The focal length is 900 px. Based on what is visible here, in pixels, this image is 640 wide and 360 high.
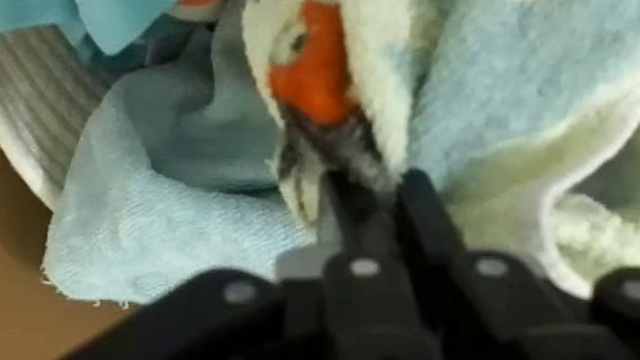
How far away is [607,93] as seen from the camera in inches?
6.21

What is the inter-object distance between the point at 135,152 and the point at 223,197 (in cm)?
3.8

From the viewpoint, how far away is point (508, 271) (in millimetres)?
133

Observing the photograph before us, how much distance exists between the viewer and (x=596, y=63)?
0.158m

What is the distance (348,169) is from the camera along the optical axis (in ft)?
0.535

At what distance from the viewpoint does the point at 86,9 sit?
1.014 feet

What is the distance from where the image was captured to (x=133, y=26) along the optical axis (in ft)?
1.030

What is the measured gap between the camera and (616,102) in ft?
0.523

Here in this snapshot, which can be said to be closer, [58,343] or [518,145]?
[518,145]

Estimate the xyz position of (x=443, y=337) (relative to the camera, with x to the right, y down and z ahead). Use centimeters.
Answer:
(1.7, 2.3, 13.3)

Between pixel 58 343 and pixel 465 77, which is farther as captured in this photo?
pixel 58 343

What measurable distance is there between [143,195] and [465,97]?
172 millimetres

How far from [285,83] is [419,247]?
43 mm

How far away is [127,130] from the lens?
0.330 metres

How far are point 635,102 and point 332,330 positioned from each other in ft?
0.254

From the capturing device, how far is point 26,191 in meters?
0.375

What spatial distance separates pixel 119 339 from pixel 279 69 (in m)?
0.075

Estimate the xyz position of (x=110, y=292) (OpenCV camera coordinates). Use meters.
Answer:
(-0.082, 0.044, 0.344)

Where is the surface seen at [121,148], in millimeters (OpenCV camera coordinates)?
(-72, -11, 320)

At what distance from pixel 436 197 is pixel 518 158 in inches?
0.64
